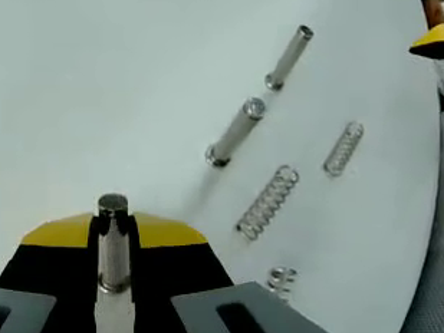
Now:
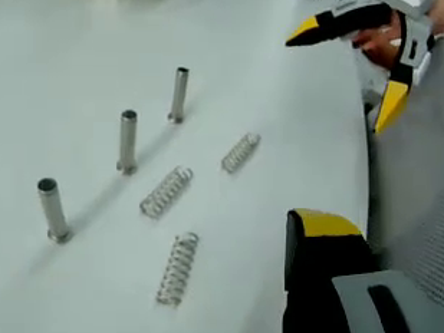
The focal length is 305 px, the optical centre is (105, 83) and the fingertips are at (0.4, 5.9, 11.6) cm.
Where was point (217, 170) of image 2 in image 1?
[318, 170]
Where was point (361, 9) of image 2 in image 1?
out of view
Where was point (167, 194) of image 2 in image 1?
[271, 208]
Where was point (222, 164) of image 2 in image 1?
[324, 164]
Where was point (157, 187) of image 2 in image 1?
[259, 197]
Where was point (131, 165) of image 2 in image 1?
[228, 158]
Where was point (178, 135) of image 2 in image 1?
[276, 108]
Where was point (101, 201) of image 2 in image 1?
[188, 206]
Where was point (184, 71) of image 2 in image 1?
[306, 31]
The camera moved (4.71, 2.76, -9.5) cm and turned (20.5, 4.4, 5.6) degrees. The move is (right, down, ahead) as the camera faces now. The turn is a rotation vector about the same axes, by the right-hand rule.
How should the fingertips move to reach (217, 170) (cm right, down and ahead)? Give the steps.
Same point in image 1: (318, 170)
Lens distortion: too large to triangulate
Estimated depth ≈ 24.6 cm
Right of the camera ≈ 9.8 cm
Down from the camera ≈ 7.6 cm
Offset = (right, down, depth) - fingertips = (9.8, 7.6, 24.6) - (0.4, 5.9, 11.6) = (9.4, 1.7, 13.0) cm
Between the fingers? no
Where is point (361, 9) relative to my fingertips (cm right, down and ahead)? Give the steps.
Same point in image 1: out of view, so can't triangulate
Estimated depth ≈ 19.2 cm
Right of the camera ≈ 22.6 cm
Down from the camera ≈ -6.5 cm
Offset = (right, down, depth) - fingertips = (22.6, -6.5, 19.2) - (0.4, 5.9, 11.6) = (22.2, -12.4, 7.6) cm
Between the fingers? no
